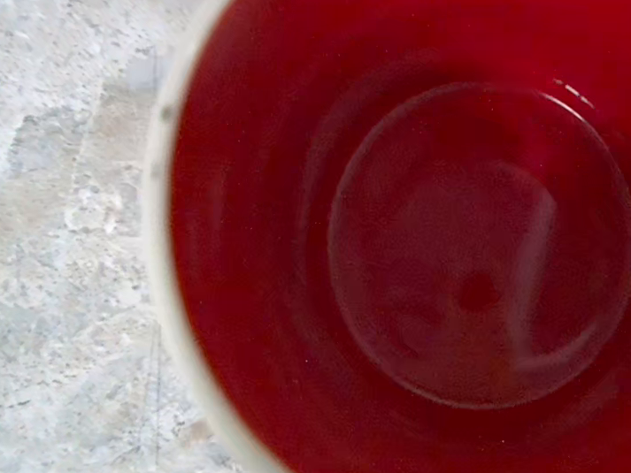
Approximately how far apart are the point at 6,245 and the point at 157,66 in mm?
57

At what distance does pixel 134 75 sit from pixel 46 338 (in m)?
0.066

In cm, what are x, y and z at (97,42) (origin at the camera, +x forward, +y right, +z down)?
(18.3, -5.5, -5.0)

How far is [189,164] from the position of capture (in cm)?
8.4

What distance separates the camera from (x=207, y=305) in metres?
0.084

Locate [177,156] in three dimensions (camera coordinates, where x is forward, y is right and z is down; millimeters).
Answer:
(81, -15, -10)

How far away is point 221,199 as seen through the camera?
0.307 ft

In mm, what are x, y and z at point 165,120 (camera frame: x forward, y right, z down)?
(80, -17, -13)

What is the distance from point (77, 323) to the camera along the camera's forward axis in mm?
178

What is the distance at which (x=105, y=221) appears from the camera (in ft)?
0.585

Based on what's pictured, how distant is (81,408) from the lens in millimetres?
176

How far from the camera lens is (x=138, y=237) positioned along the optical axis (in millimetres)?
175

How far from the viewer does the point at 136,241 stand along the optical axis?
175mm

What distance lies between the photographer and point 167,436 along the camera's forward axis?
0.169 m
